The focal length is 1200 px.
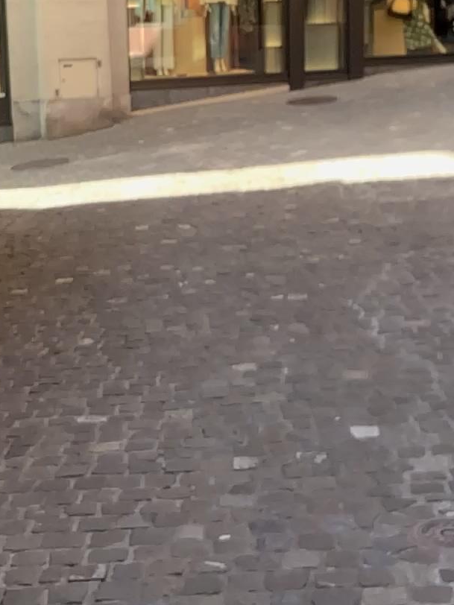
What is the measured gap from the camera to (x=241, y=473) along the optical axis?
3527mm

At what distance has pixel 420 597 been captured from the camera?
2.74 meters

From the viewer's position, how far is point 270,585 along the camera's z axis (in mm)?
2835

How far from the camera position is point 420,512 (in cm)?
316

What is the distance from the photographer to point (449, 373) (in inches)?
169

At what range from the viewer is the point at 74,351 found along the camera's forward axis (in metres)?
4.96

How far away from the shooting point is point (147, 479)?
3.54 meters

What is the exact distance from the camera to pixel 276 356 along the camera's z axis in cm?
466
